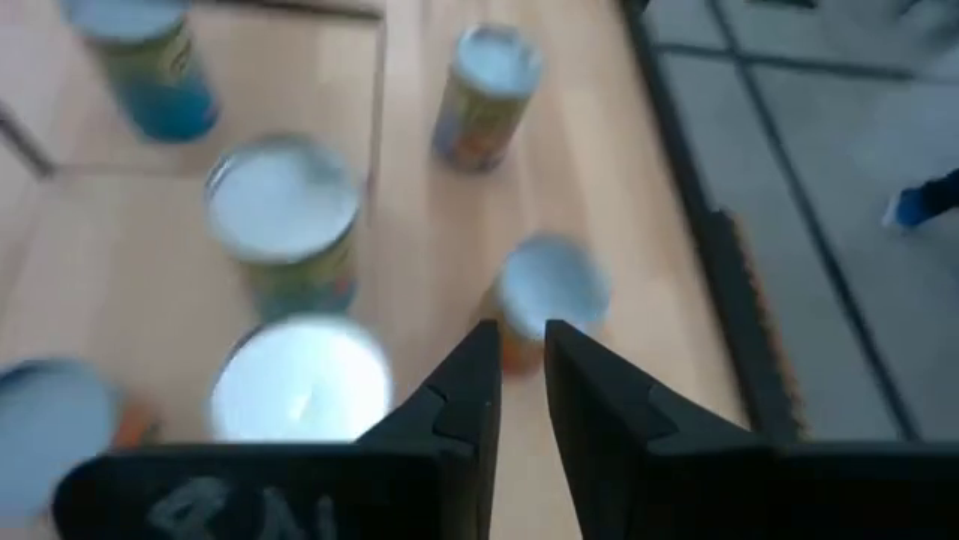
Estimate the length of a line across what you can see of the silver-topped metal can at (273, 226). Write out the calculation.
Actual size: about 6.0 cm
Edge pixels: (214, 234), (354, 217)
Apparent size = sqrt((354 - 214)^2 + (234 - 217)^2) = 141 px
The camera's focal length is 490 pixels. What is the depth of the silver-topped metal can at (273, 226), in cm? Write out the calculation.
Depth = focal length * actual size / apparent size = 490 * 6.0 / 141 = 20.9 cm
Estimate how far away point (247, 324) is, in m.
0.289
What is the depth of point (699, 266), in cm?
44.2
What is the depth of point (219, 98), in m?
0.403
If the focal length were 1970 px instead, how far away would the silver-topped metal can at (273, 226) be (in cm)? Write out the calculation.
Depth = focal length * actual size / apparent size = 1970 * 6.0 / 141 = 83.8 cm
